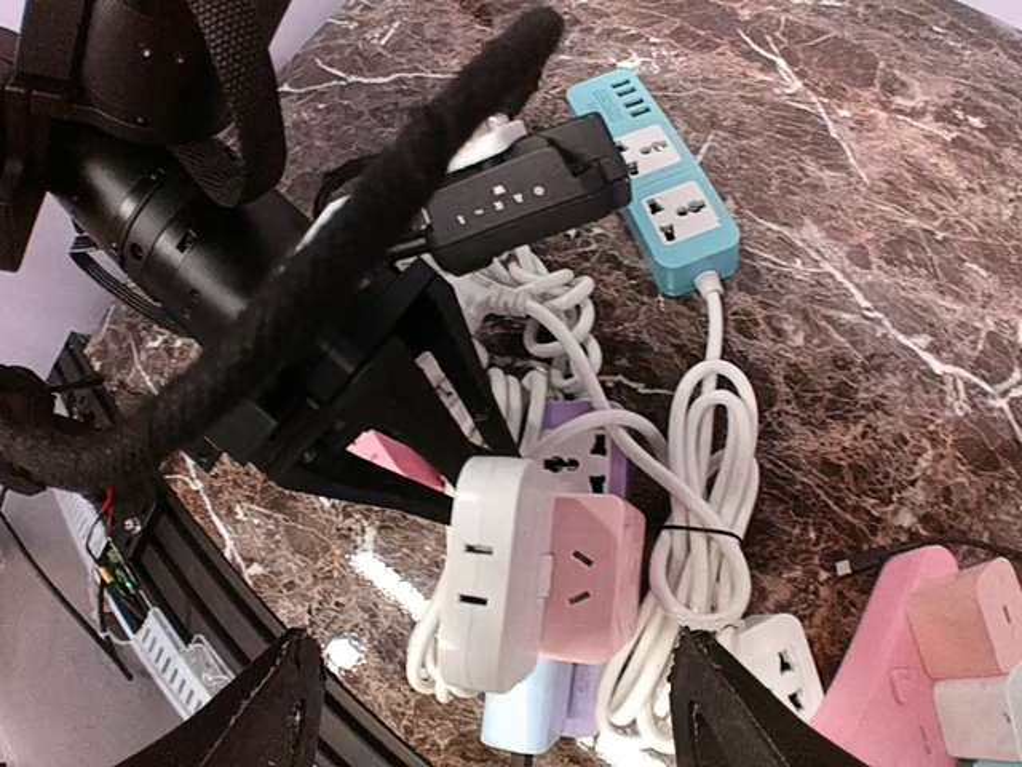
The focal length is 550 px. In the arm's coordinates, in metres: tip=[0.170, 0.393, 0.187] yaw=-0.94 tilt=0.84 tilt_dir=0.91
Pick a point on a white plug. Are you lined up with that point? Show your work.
White plug: at (499, 568)
Where the gripper would land if it went straight down: (575, 624)
Error right in the picture ≈ -0.009 m
Error up in the picture ≈ 0.019 m
Picture right, in the arm's axes = (cos(yaw), sin(yaw)) = (cos(-0.94), sin(-0.94)) = (0.590, -0.808)
Picture up, in the arm's axes = (-sin(yaw), cos(yaw)) = (0.808, 0.590)
Move = error right × picture right + error up × picture up = -0.009 × (0.590, -0.808) + 0.019 × (0.808, 0.590) = (0.010, 0.018) m
Goal = tip + move = (0.170, 0.393) + (0.010, 0.018) = (0.180, 0.411) m
Distance to move = √(0.010² + 0.018²) = 0.021 m
Lined up (within 0.02 m)? 0.021 ≥ 0.02, so no
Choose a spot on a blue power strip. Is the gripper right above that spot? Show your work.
Blue power strip: at (682, 227)
Where the gripper would land if it went straight down: (575, 624)
Error right in the picture ≈ 0.058 m
Error up in the picture ≈ 0.186 m
Picture right, in the arm's axes = (cos(yaw), sin(yaw)) = (cos(-0.94), sin(-0.94)) = (0.590, -0.808)
Picture up, in the arm's axes = (-sin(yaw), cos(yaw)) = (0.808, 0.590)
Move = error right × picture right + error up × picture up = 0.058 × (0.590, -0.808) + 0.186 × (0.808, 0.590) = (0.185, 0.063) m
Goal = tip + move = (0.170, 0.393) + (0.185, 0.063) = (0.355, 0.456) m
Distance to move = √(0.185² + 0.063²) = 0.195 m
Lined up (within 0.02 m)? 0.195 ≥ 0.02, so no
